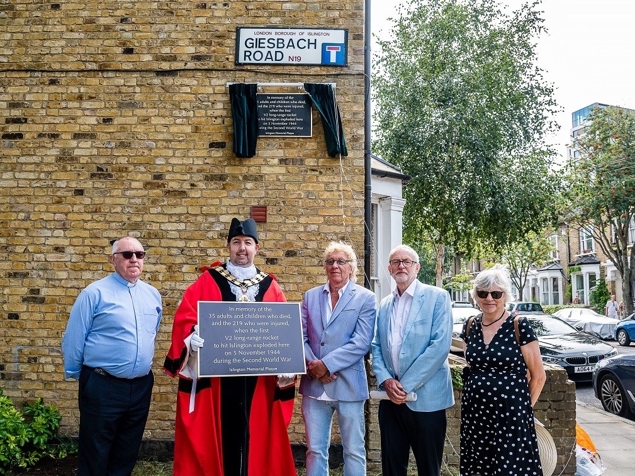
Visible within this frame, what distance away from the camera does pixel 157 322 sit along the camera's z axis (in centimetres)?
430

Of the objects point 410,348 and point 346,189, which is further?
point 346,189

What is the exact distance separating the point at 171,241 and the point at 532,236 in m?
33.3

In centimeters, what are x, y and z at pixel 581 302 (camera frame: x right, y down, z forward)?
(1894, 465, 3856)

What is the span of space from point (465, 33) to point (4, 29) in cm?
1489

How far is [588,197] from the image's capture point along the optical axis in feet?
83.1

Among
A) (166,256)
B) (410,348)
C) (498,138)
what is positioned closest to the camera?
(410,348)

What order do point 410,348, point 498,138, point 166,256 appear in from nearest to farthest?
point 410,348
point 166,256
point 498,138

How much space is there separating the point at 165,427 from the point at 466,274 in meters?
42.8

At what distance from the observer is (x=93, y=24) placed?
19.5 ft

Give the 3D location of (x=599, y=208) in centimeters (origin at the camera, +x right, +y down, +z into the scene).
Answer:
(1345, -141, 2566)

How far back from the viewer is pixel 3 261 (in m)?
5.78

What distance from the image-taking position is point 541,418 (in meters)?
5.28

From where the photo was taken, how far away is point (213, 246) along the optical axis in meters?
5.73

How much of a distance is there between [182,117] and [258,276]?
2494 mm

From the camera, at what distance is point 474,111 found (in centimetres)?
1620

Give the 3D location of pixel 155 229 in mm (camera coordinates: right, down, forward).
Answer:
(-1735, -94, 5757)

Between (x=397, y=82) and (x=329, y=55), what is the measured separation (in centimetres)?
1252

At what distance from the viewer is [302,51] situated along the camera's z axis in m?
5.88

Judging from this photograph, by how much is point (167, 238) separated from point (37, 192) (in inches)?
59.4

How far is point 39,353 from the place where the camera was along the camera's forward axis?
570 centimetres

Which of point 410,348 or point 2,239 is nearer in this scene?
point 410,348
